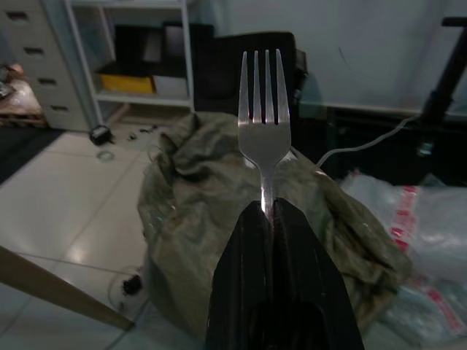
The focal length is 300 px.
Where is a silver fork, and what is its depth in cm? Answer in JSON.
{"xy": [265, 141], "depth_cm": 12.4}
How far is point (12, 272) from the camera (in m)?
0.518
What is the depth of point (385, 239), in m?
0.582
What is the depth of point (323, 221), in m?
0.562
